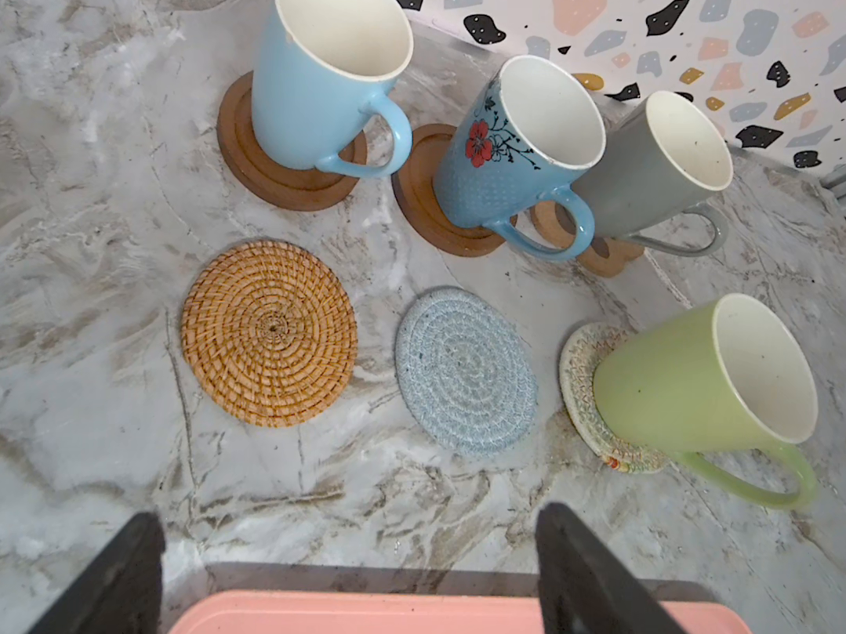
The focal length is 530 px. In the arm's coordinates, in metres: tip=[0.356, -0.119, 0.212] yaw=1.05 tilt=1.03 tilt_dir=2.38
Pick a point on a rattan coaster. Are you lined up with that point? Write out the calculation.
Rattan coaster: pixel (265, 323)
Where the gripper would land if it went straight down: (186, 563)
Offset right in the picture ≈ 0.028 m
Offset up in the picture ≈ 0.116 m
Picture right, in the arm's axes = (cos(yaw), sin(yaw)) = (cos(1.05), sin(1.05)) = (0.498, 0.867)
Picture up, in the arm's axes = (-sin(yaw), cos(yaw)) = (-0.867, 0.498)
Move = offset right × picture right + offset up × picture up = 0.028 × (0.498, 0.867) + 0.116 × (-0.867, 0.498) = (-0.087, 0.082) m
Target = tip + move = (0.356, -0.119) + (-0.087, 0.082) = (0.269, -0.037) m
Distance to move = √((-0.087)² + 0.082²) = 0.120 m
Lined up (within 0.02 m)? 0.120 ≥ 0.02, so no
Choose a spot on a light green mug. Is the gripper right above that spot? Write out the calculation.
Light green mug: pixel (709, 385)
Where the gripper would land if it went straight down: (186, 563)
Offset right in the picture ≈ 0.266 m
Offset up in the picture ≈ 0.080 m
Picture right, in the arm's axes = (cos(yaw), sin(yaw)) = (cos(1.05), sin(1.05)) = (0.498, 0.867)
Picture up, in the arm's axes = (-sin(yaw), cos(yaw)) = (-0.867, 0.498)
Move = offset right × picture right + offset up × picture up = 0.266 × (0.498, 0.867) + 0.080 × (-0.867, 0.498) = (0.063, 0.270) m
Target = tip + move = (0.356, -0.119) + (0.063, 0.270) = (0.419, 0.151) m
Distance to move = √(0.063² + 0.270²) = 0.277 m
Lined up (within 0.02 m)? 0.277 ≥ 0.02, so no
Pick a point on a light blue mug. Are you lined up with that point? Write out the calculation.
Light blue mug: pixel (338, 38)
Where the gripper would land if it went straight down: (186, 563)
Offset right in the picture ≈ 0.044 m
Offset up in the picture ≈ 0.269 m
Picture right, in the arm's axes = (cos(yaw), sin(yaw)) = (cos(1.05), sin(1.05)) = (0.498, 0.867)
Picture up, in the arm's axes = (-sin(yaw), cos(yaw)) = (-0.867, 0.498)
Move = offset right × picture right + offset up × picture up = 0.044 × (0.498, 0.867) + 0.269 × (-0.867, 0.498) = (-0.211, 0.172) m
Target = tip + move = (0.356, -0.119) + (-0.211, 0.172) = (0.145, 0.053) m
Distance to move = √((-0.211)² + 0.172²) = 0.272 m
Lined up (within 0.02 m)? 0.272 ≥ 0.02, so no
